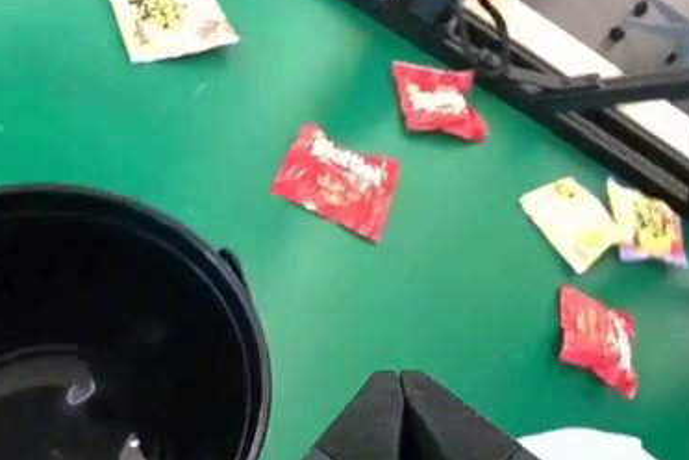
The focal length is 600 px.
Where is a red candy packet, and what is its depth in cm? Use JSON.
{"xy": [338, 180], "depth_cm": 42.6}
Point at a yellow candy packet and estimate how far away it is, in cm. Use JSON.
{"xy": [647, 217], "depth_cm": 53.8}
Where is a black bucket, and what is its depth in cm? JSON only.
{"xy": [17, 373], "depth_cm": 28.8}
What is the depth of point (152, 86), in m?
0.405
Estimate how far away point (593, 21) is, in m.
2.553
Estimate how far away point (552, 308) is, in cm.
46.2
